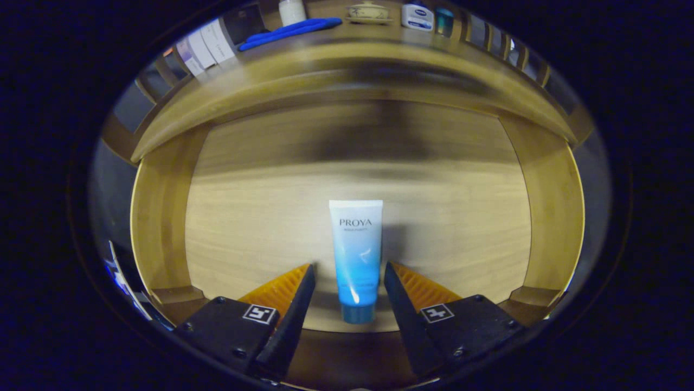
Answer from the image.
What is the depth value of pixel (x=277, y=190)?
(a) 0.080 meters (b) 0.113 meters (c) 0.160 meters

c

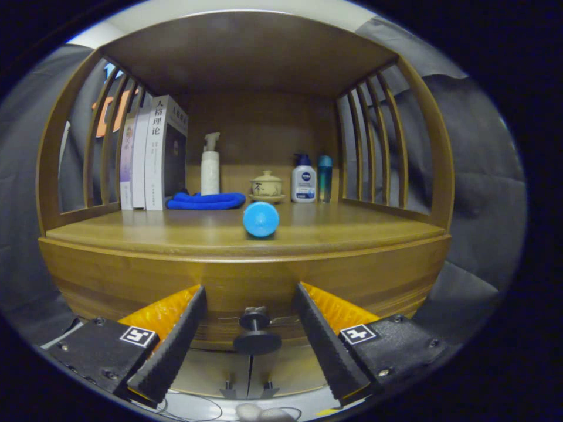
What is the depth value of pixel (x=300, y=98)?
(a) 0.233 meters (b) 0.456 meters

b

